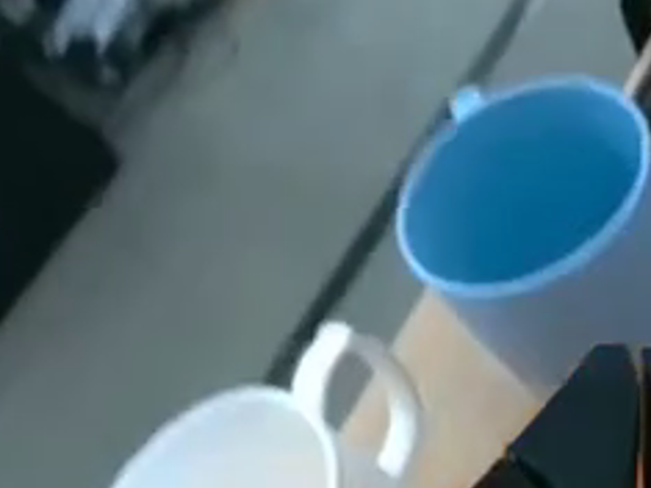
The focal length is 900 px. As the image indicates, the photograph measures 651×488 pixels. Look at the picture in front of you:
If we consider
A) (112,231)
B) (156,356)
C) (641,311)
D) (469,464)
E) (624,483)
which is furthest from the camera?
(112,231)

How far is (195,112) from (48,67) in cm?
72.5

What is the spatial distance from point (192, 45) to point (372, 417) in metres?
2.97

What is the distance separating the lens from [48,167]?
9.189 ft

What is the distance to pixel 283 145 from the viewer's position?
100.16 inches

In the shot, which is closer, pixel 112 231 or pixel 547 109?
pixel 547 109

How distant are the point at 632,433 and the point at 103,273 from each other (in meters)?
2.62

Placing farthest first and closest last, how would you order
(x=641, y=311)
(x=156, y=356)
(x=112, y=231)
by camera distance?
(x=112, y=231), (x=156, y=356), (x=641, y=311)

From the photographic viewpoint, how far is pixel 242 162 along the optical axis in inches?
102.59

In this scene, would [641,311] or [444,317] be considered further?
[444,317]

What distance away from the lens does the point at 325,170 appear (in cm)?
236.6

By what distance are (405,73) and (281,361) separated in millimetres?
879

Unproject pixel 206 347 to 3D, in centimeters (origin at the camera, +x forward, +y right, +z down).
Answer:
(219.4, -25.6, 23.8)

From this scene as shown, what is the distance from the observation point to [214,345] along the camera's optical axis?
7.161ft

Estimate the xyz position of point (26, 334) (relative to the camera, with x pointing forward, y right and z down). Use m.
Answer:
(2.646, -0.763, 0.238)

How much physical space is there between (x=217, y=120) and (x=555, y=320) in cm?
262.0

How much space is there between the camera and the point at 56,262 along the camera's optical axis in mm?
2803

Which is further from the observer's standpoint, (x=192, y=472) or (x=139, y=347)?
(x=139, y=347)

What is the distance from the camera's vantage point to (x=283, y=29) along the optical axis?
296.0cm

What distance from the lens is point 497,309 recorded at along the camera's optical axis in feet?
0.85

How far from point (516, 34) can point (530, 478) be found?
2333mm

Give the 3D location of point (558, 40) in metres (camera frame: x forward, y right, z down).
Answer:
(2.172, 0.575, -0.510)

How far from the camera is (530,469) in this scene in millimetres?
71
